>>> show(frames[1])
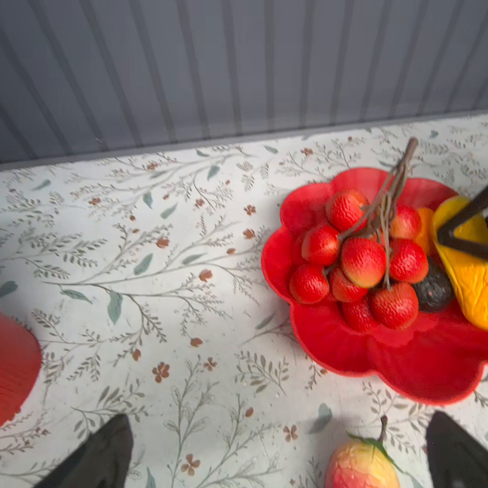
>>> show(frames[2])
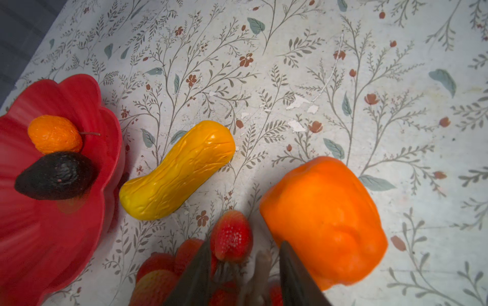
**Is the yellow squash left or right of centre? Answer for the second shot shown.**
left

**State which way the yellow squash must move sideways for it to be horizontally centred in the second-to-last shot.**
left

